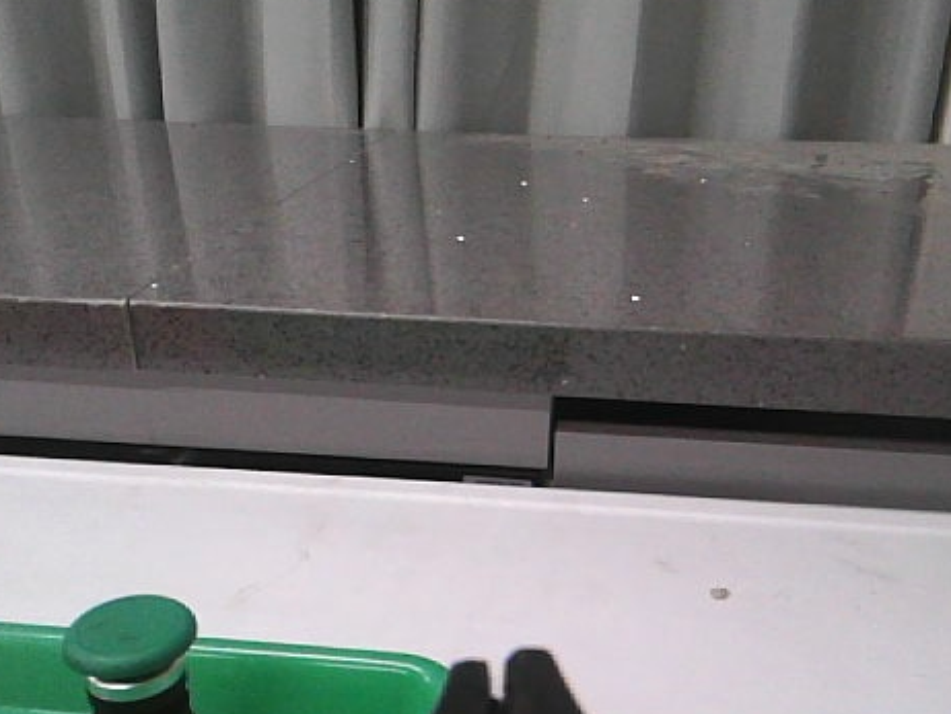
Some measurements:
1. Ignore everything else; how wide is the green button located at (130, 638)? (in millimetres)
Looks like 37 mm.
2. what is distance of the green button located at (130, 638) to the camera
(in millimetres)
Its depth is about 303 mm.
